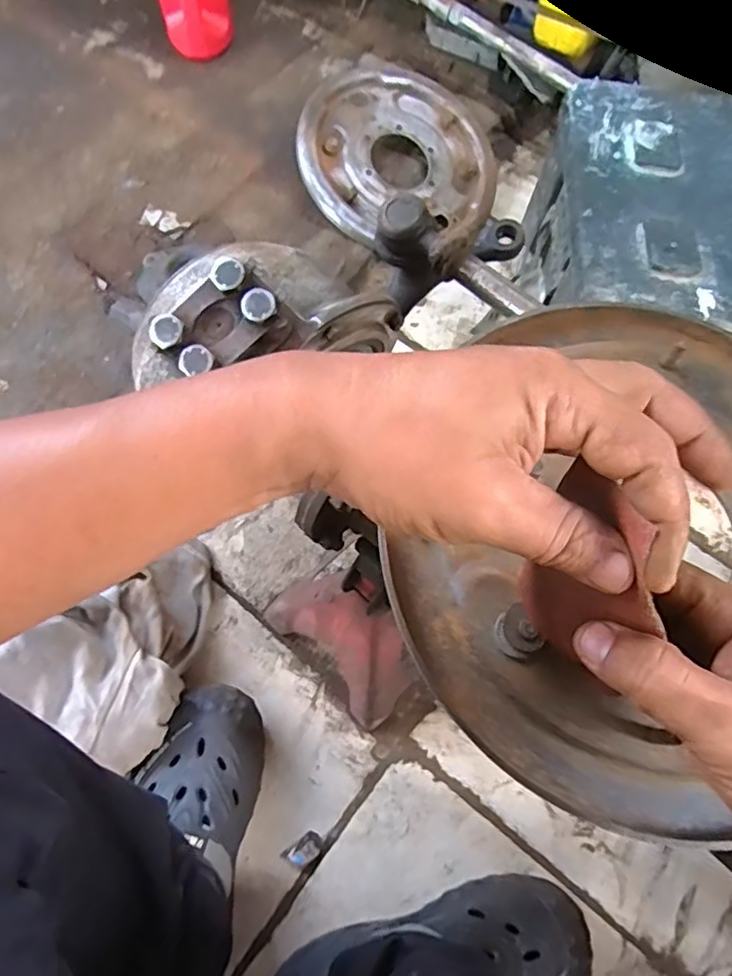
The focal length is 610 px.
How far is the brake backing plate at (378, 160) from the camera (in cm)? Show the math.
Opposite edges: (300, 113), (490, 214)
Physical span ≈ 32.5 cm
Span in the image = √((490 - 300)² + (214 - 113)²) = 215 px
Depth = focal length × physical span / span in the image = 610 × 32.5 / 215 = 92.2 cm
